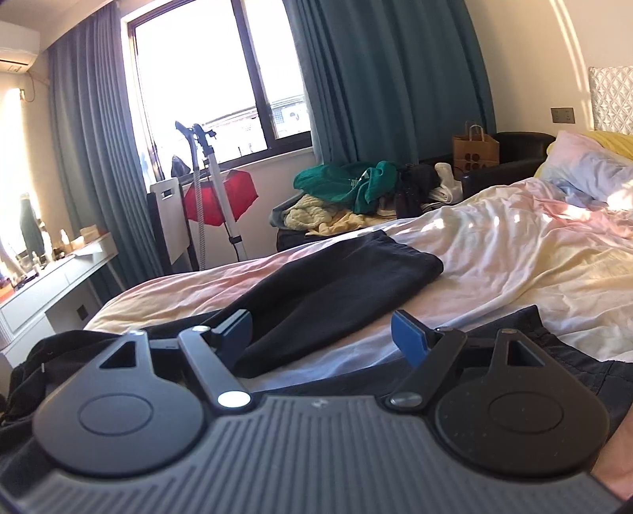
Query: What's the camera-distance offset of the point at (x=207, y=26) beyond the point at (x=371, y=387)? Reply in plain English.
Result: by 126 centimetres
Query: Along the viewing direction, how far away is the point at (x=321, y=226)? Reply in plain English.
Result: 155 centimetres from the camera.
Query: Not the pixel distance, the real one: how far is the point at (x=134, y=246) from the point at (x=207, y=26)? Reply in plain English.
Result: It comes to 170 centimetres.
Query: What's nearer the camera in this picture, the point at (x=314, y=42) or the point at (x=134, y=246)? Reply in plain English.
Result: The point at (x=314, y=42) is the nearer one.
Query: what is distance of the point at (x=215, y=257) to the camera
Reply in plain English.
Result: Depth: 165 centimetres.
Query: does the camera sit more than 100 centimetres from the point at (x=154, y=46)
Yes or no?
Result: Yes.
